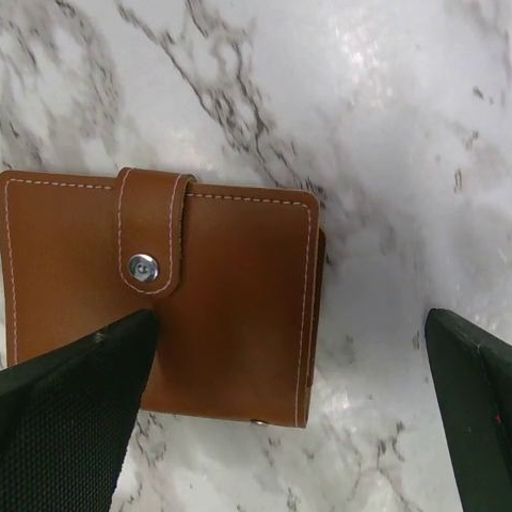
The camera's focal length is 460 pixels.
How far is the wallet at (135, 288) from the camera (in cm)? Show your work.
Actual span ≈ 10.1 cm
Endpoints: (2, 274), (318, 309)
Span in the image = √((318 - 2)² + (309 - 274)²) = 318 px
Depth = focal length · actual span / span in the image = 460 · 10.1 / 318 = 14.6 cm
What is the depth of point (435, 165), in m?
0.142
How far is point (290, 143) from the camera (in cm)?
14.4
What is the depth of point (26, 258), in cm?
14.4
